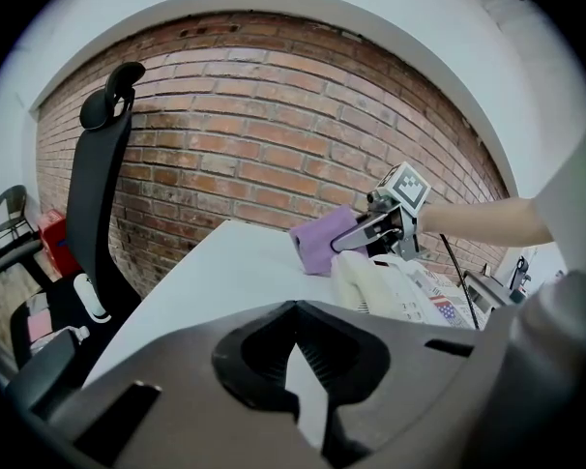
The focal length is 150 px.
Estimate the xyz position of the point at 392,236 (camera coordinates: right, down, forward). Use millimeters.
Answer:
(181, 4, 238)

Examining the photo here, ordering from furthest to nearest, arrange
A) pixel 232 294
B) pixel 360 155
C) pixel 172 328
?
pixel 360 155 → pixel 232 294 → pixel 172 328

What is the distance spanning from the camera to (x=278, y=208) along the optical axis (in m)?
0.436

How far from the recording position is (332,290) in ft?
0.896

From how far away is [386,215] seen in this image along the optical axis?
0.207m

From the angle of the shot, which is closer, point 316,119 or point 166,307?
point 166,307

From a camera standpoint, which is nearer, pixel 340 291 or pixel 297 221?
pixel 340 291

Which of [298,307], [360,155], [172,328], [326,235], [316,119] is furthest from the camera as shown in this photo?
[360,155]

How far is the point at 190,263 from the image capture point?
22.6cm

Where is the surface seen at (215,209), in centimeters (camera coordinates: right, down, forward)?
(-24.5, -7.8, 42.3)

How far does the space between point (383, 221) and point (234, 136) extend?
16.56 inches

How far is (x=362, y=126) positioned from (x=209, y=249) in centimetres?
52.2

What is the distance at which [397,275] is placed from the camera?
0.247 m

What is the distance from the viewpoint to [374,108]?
32.4cm

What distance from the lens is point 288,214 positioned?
0.444m

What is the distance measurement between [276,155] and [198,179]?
24.6 cm

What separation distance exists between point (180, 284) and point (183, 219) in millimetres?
345

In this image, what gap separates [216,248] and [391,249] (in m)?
0.348

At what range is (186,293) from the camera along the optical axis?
17.3cm

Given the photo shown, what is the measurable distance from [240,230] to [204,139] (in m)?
0.290

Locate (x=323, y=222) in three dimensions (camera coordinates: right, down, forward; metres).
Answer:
(0.051, -0.020, 0.242)

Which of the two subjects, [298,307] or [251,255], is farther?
[251,255]

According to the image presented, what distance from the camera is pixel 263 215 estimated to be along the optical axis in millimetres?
441
